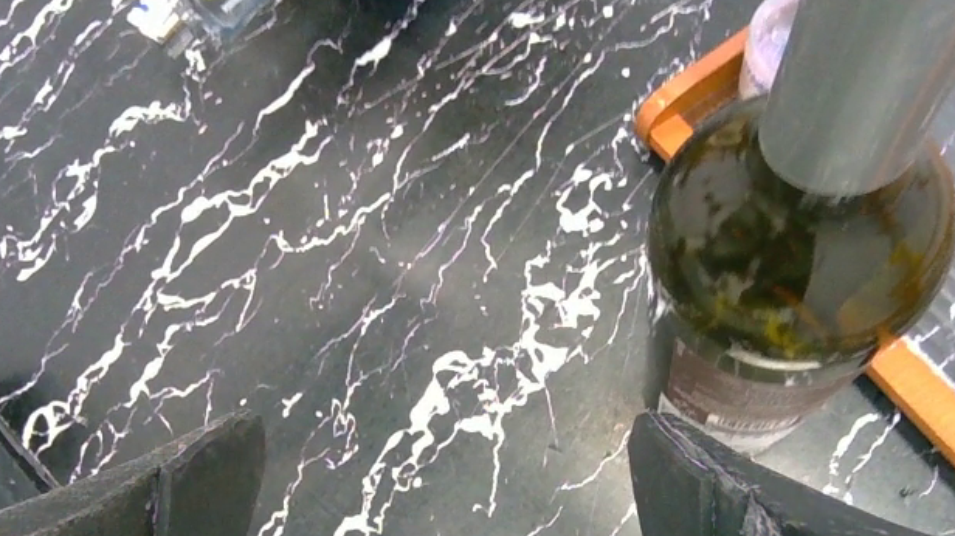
Question: Advance the TCP 5 cm along its approach direction: would it remain short of the labelled bottle at pixel column 803, row 208?
Answer: no

Question: Relative to the gripper, how far over to the left or right is the labelled bottle at pixel column 803, row 208? Tell me briefly.
Answer: Maybe 7.8 cm to the right.

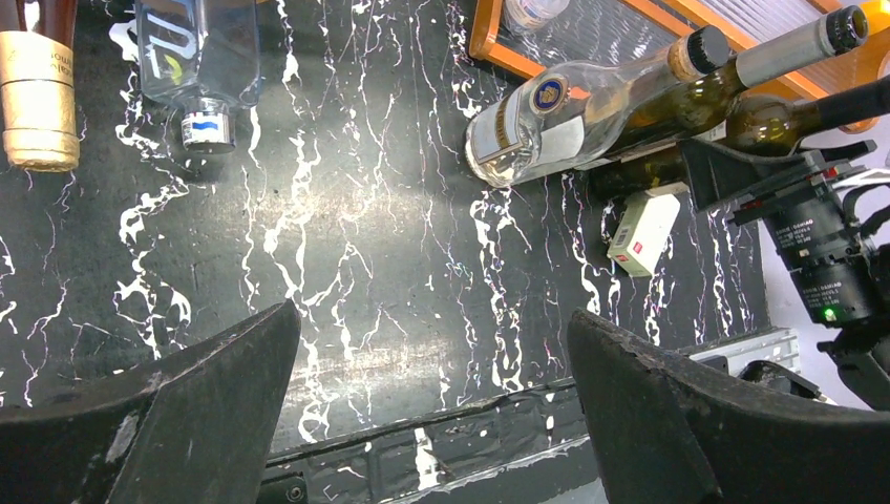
Question: Advance the TCP 40 cm along its approach direction: would it remain short of the dark bottle at pixel column 681, row 114?
Answer: no

Question: Relative to the gripper, how far over to the left or right is the dark bottle at pixel column 681, row 114? Tell me briefly.
Answer: Maybe 21.1 cm to the right.

